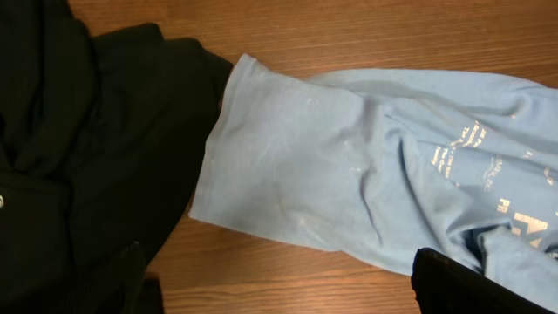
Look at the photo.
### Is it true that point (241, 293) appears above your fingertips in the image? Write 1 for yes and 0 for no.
0

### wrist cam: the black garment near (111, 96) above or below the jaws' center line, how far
up by 0.1 cm

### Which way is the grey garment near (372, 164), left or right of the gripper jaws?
right

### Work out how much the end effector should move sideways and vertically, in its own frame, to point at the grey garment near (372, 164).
right by 10.5 cm, down by 7.5 cm

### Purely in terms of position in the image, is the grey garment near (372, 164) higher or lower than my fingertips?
higher

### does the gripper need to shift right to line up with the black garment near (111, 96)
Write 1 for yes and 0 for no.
0

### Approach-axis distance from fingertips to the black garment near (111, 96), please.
21.7 cm

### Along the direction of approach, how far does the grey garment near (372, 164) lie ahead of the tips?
21.3 cm

